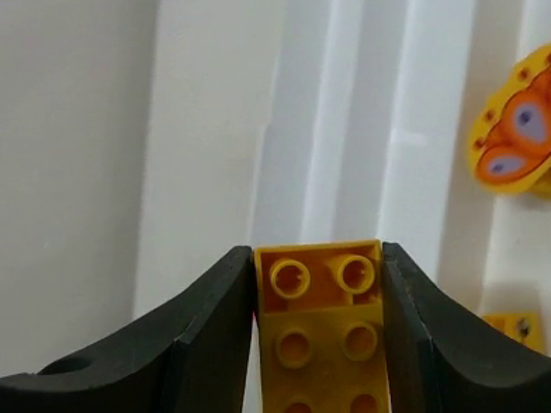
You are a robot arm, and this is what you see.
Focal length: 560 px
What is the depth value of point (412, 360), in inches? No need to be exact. ~3 inches
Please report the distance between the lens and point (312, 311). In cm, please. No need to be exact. ~13 centimeters
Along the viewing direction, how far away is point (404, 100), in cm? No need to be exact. ~30 centimeters
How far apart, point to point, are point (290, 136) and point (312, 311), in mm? ~245 millimeters
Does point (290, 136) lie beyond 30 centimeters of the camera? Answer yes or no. yes
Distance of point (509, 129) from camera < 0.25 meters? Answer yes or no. yes
